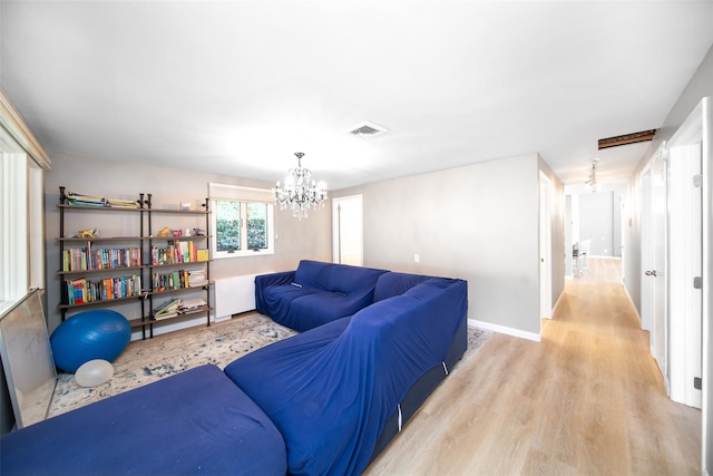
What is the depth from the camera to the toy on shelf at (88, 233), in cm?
302.5
